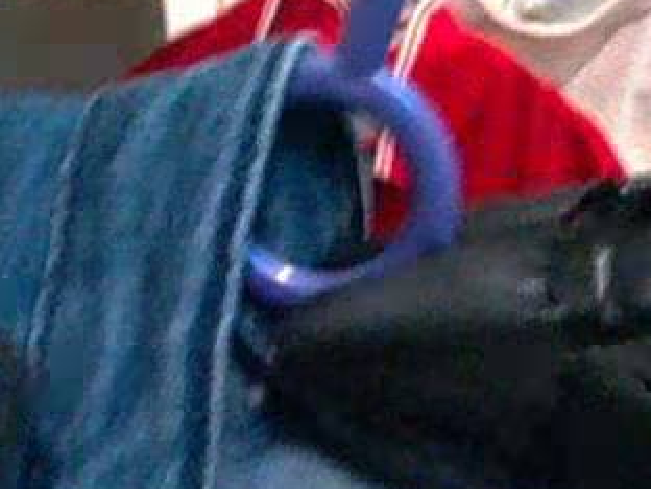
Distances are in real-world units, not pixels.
> So how far is the spot at pixel (61, 462) from the spot at pixel (140, 287)?
27 mm
> Find the real distance, not the image one, between the spot at pixel (627, 38) and the spot at pixel (55, 299).
Options: 543 mm | 370 mm
543 mm
> Find the distance between the spot at pixel (188, 337) and the camera.
Options: 114 mm | 205 mm | 63 mm
114 mm
> Work out how far the spot at pixel (199, 218) is from the camera's viewpoint.
Options: 117 mm | 65 mm
117 mm
> In this picture, how far from the camera is the spot at pixel (537, 95)?
Options: 1074 mm | 500 mm
500 mm
> Give the depth of the spot at pixel (55, 299) relative to the camera.
Options: 66 mm | 120 mm
120 mm
